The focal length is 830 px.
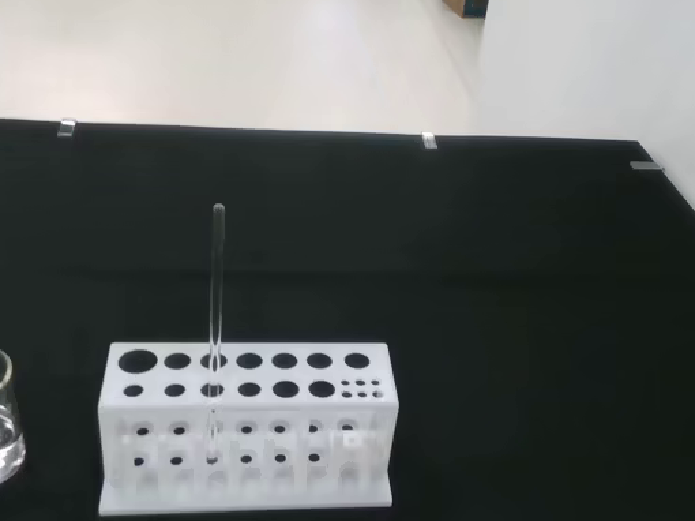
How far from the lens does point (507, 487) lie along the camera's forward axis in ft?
2.325

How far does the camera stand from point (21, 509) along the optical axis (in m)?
0.649

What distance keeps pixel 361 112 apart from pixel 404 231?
6.180 feet

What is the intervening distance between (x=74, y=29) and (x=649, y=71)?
240.3 cm

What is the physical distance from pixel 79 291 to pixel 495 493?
18.02 inches

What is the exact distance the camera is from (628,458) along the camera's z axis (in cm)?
74.9

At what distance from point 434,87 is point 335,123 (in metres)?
0.493

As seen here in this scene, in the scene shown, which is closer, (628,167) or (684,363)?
(684,363)

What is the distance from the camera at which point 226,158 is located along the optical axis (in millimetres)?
1098

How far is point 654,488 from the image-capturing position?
0.724 meters

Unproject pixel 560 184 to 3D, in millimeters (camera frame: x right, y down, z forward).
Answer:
(291, -104, 1135)

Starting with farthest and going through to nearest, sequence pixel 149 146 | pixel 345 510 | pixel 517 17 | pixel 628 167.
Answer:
1. pixel 517 17
2. pixel 628 167
3. pixel 149 146
4. pixel 345 510

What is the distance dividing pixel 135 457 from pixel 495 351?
371 mm

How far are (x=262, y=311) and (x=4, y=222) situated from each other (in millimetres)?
318

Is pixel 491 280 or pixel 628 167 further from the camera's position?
pixel 628 167

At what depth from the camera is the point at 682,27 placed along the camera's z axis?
46.01 inches

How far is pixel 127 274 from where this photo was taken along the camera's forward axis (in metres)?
0.887

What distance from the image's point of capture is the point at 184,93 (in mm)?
2797

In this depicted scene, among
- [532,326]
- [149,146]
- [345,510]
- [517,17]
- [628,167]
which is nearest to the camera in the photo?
[345,510]

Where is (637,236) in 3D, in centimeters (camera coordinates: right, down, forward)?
(36.4, -3.0, 104.8)

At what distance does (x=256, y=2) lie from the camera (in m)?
3.485

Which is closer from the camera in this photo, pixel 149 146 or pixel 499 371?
pixel 499 371

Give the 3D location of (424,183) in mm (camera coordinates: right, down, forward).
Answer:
(102, -102, 1101)
